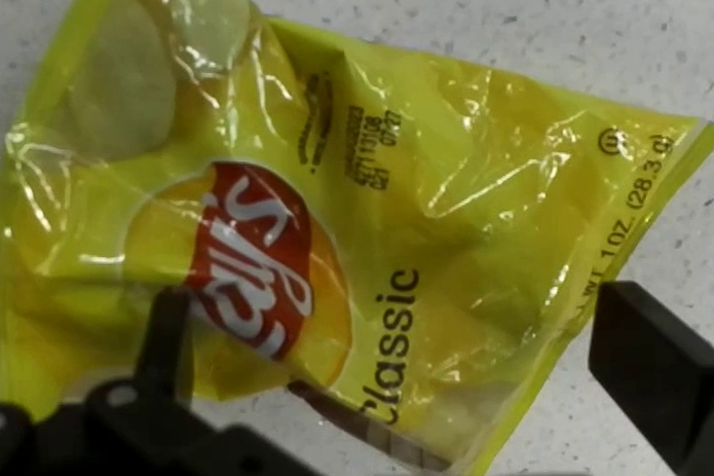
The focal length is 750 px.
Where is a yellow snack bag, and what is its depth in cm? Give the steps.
Position in the image: (393, 200)
Edges: (9, 132), (566, 344)
Span in the image = √((566 − 9)² + (344 − 132)²) = 596 px
Physical span ≈ 14.7 cm
Depth = focal length × physical span ÷ span in the image = 750 × 14.7 ÷ 596 = 18.5 cm
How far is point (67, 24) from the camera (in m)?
0.151
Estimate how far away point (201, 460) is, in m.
0.090
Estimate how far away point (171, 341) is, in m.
0.131
